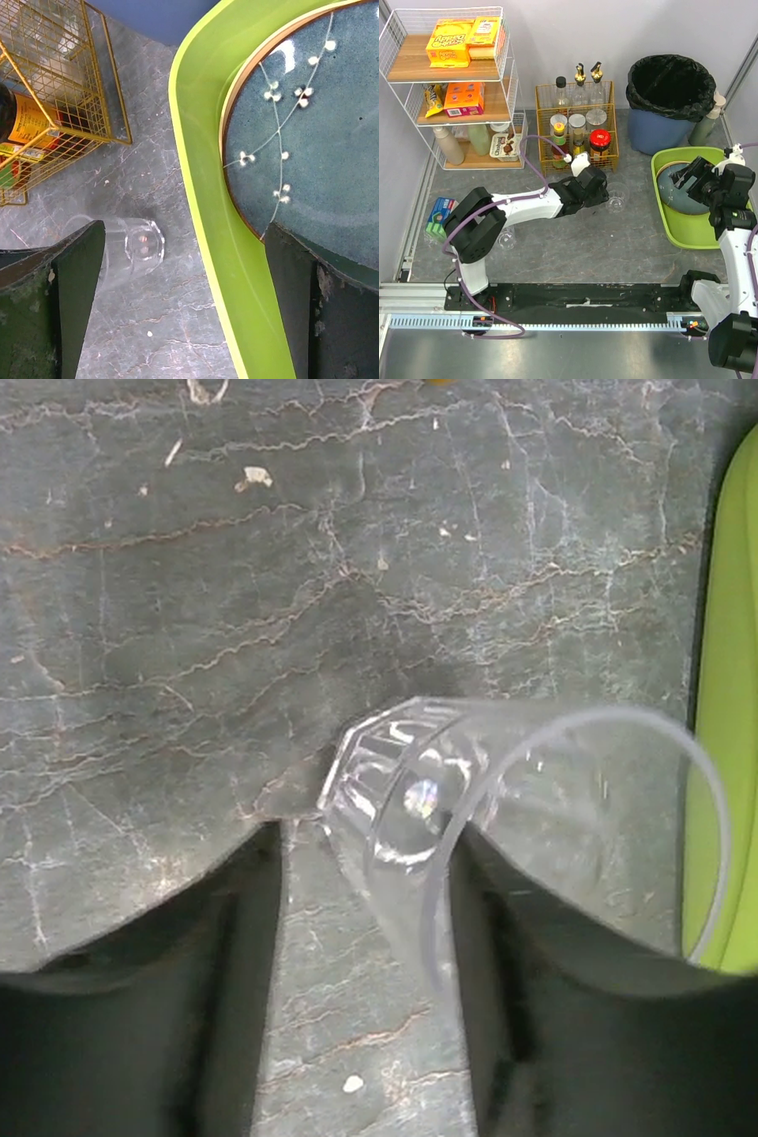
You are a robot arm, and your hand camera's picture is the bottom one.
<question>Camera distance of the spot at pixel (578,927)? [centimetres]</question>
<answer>9 centimetres</answer>
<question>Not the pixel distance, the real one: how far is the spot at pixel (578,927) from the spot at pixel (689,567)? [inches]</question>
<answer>9 inches</answer>
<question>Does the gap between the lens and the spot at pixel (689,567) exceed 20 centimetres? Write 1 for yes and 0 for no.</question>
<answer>1</answer>
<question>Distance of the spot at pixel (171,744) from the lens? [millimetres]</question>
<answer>185 millimetres</answer>
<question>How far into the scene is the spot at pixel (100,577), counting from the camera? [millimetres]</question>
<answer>169 millimetres</answer>
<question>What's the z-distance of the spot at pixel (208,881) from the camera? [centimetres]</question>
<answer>11 centimetres</answer>
